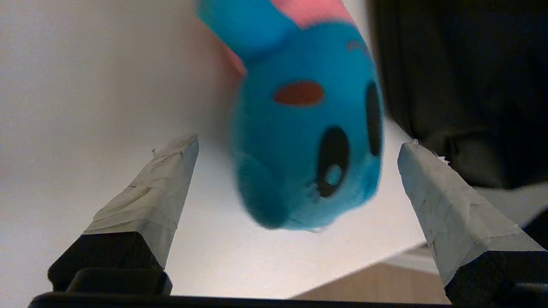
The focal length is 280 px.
[request] How far into the scene is the spot at pixel column 191, row 60, counting from the camera?
A) 26.8 cm
B) 8.7 cm
C) 18.4 cm
D) 12.6 cm
[reply] C
[request] Camera distance of the spot at pixel column 215, row 70?
A) 19.4 cm
B) 10.4 cm
[reply] A
[request] How far is the spot at pixel column 377, row 235 from where the picture was taken?
A) 28.2 cm
B) 15.0 cm
C) 8.0 cm
[reply] A
[request] Quick one: depth of the spot at pixel column 250, row 101?
A) 4.1 cm
B) 12.5 cm
C) 7.2 cm
[reply] B
[request] i need the depth for the spot at pixel column 73, row 37
A) 8.1 cm
B) 14.4 cm
[reply] B
[request] What is the distance between the camera and the spot at pixel column 177, row 109?
A) 17.2 cm
B) 46.5 cm
C) 28.3 cm
D) 76.3 cm
[reply] A
